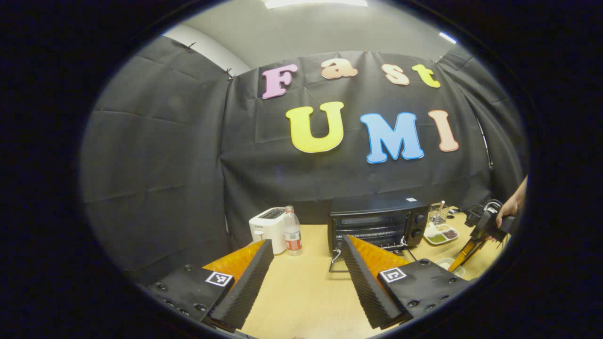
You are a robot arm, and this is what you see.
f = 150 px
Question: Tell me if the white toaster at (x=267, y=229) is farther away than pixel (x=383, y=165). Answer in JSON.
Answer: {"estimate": false}

